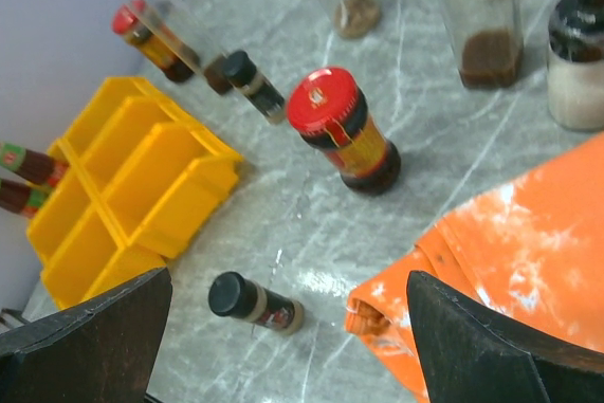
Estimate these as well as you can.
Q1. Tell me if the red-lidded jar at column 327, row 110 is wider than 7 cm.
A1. no

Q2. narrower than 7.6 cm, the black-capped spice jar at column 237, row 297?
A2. yes

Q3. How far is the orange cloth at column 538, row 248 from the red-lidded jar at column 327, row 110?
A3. around 19.7 cm

